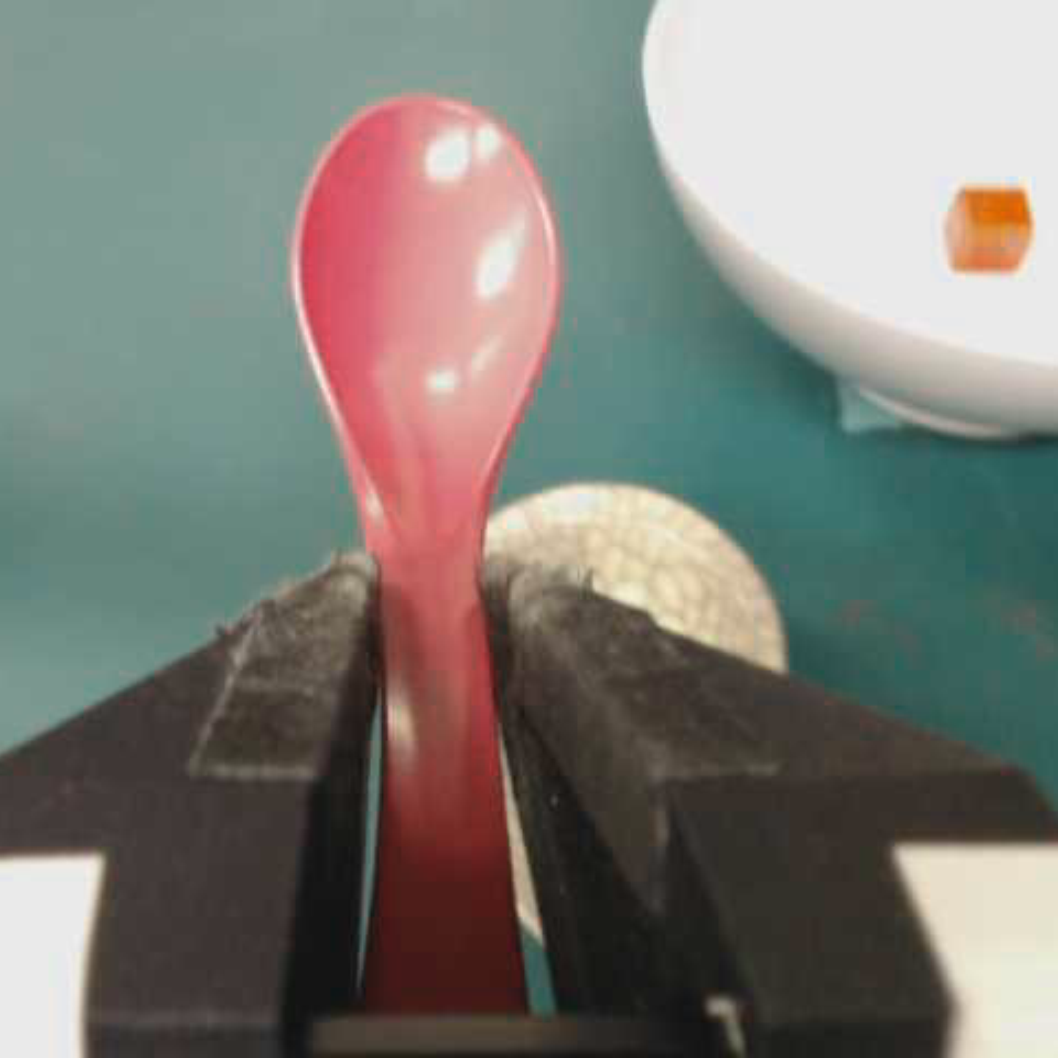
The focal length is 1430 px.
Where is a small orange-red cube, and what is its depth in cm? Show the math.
Pixel: (990, 219)
Endpoints: (946, 229), (1032, 229)
Apparent size = 1032 - 946 = 86 px
True size: about 1.8 cm
Distance from the camera = focal length * true size / apparent size = 1430 * 1.8 / 86 = 29.9 cm
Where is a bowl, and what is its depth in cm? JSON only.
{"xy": [823, 126], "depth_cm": 32.3}
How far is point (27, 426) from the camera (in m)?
0.326
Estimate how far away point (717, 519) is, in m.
0.294
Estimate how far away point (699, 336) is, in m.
0.324
